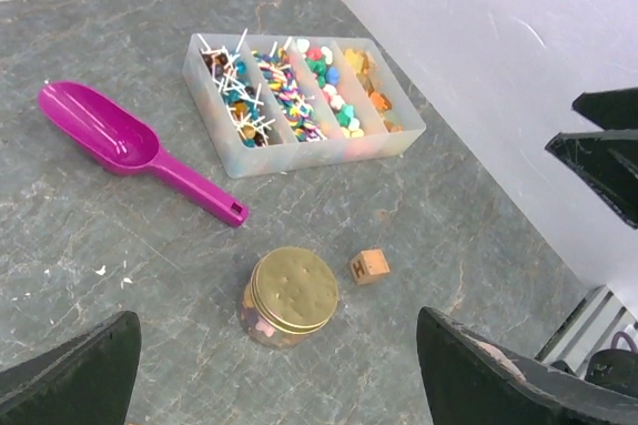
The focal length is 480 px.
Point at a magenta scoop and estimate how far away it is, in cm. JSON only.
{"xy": [113, 134], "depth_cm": 48.7}
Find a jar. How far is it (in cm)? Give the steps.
Location: (290, 293)
Edge pixels: (243, 323), (329, 268)
Size in the image = √((329 - 243)² + (323 - 268)²) = 102 px
True size ≈ 9.8 cm
Depth = focal length × true size / size in the image = 480 × 9.8 / 102 = 46.1 cm
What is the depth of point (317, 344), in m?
0.503
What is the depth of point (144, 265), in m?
0.467
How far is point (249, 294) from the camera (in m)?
0.453
